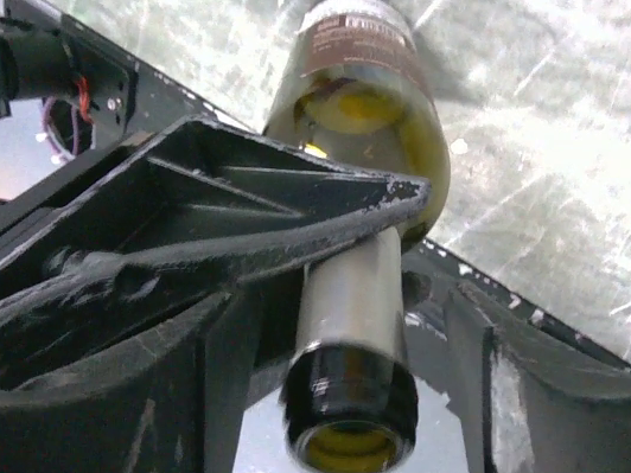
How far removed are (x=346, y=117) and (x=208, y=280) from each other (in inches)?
3.68

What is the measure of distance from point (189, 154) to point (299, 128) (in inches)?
1.90

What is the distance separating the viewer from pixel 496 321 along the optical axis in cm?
10.1

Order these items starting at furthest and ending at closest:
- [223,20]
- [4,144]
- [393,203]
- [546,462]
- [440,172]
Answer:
[4,144]
[223,20]
[440,172]
[393,203]
[546,462]

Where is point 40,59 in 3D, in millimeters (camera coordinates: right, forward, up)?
(-254, 503, 165)

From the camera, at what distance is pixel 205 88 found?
0.456m

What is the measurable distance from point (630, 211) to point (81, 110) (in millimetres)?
511

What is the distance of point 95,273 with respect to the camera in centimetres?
11.4

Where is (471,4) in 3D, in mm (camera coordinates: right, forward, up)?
(96, 303, 143)

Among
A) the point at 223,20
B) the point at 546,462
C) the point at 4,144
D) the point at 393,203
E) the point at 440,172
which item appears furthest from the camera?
the point at 4,144

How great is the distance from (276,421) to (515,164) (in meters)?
0.363

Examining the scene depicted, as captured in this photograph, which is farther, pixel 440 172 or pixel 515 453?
pixel 440 172

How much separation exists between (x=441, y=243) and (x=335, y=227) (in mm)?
252

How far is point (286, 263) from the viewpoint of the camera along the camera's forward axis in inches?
5.12

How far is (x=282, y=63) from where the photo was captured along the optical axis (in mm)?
399

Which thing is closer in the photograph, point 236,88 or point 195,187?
point 195,187

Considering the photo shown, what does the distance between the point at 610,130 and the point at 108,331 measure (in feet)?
0.925

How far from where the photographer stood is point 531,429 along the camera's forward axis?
67 mm

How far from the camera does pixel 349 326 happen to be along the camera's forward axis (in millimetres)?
112

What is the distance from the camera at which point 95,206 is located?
133 millimetres

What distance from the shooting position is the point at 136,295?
119 mm

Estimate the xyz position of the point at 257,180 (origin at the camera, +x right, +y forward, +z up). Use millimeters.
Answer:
(-17, 158, 17)

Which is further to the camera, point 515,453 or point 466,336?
point 466,336
